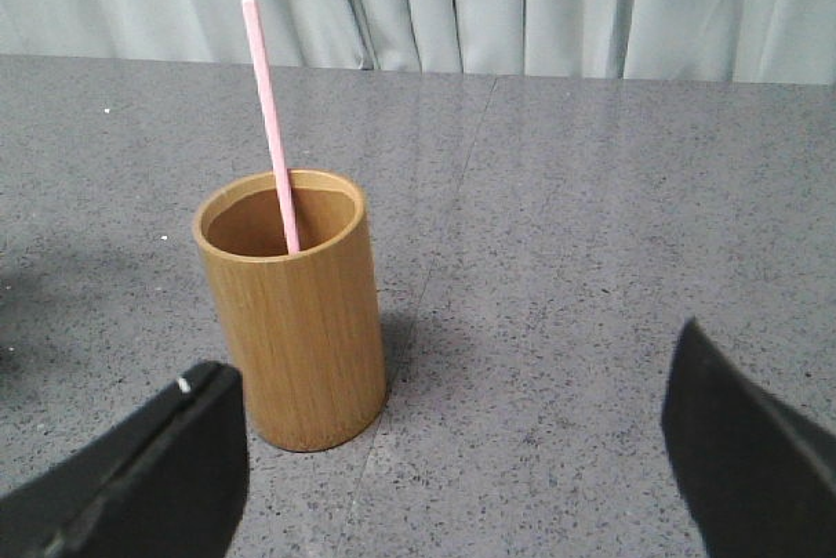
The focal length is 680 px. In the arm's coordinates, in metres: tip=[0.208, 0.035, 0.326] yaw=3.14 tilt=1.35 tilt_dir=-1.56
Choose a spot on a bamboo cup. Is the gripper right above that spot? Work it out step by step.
Bamboo cup: at (297, 310)
Where the gripper would land: below the image
Offset right in the image ≈ -0.076 m
Offset up in the image ≈ 0.160 m
Image right, in the arm's axes = (cos(yaw), sin(yaw)) = (cos(3.14), sin(3.14)) = (-1.000, 0.002)
Image up, in the arm's axes = (-sin(yaw), cos(yaw)) = (-0.002, -1.000)
Move = offset right × image right + offset up × image up = -0.076 × (-1.000, 0.002) + 0.160 × (-0.002, -1.000) = (0.076, -0.160) m
New position = tip + move = (0.208, 0.035) + (0.076, -0.160) = (0.284, -0.125) m
Length of the move = √(0.076² + (-0.160)²) = 0.177 m
Lined up (within 0.02 m)? 0.177 ≥ 0.02, so no
